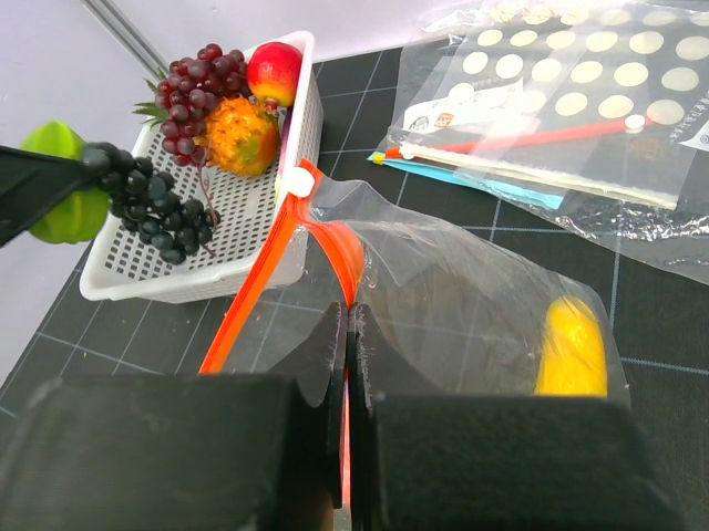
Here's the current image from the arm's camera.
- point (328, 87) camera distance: 63.6 centimeters
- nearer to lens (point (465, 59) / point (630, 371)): point (630, 371)
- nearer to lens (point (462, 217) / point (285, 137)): point (462, 217)
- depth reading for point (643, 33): 43.6 centimeters
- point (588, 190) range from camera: 38.3 centimeters
